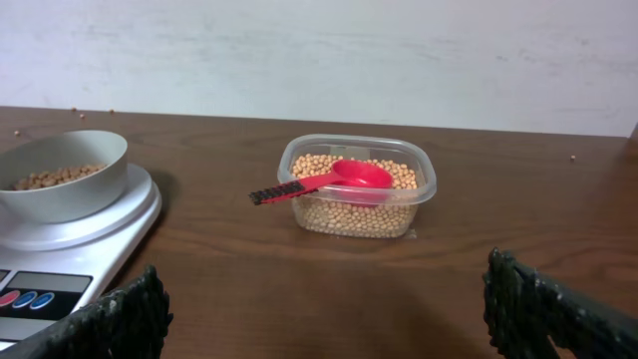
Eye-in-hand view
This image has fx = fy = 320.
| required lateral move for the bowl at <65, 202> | Left |
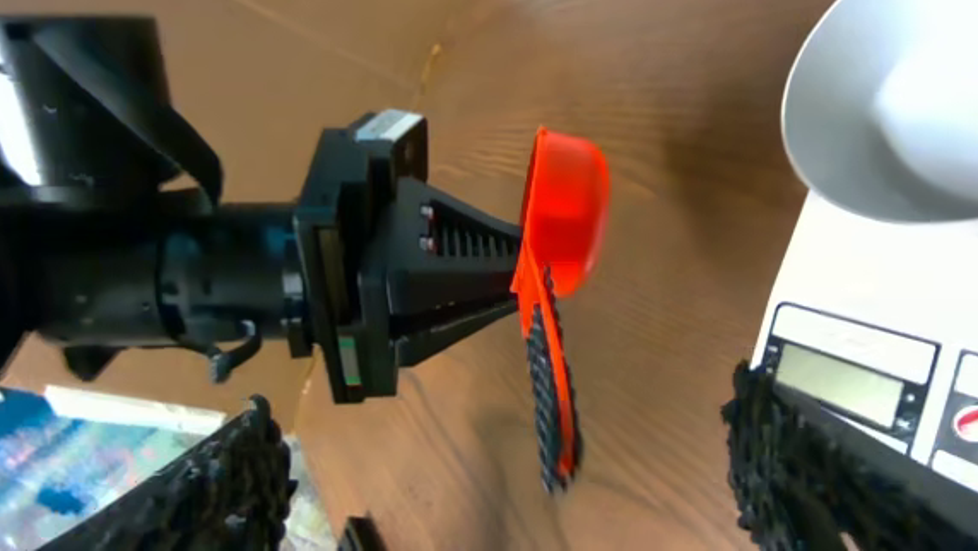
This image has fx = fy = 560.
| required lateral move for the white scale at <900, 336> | Right |
